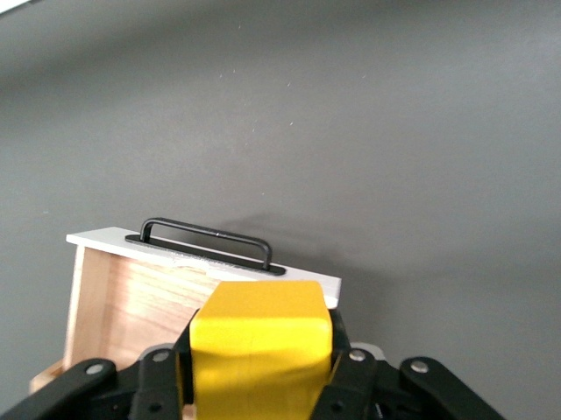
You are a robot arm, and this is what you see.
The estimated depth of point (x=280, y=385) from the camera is 4.4 inches.
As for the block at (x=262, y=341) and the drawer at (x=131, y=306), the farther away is the drawer.
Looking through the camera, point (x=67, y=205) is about 23.0 inches away.
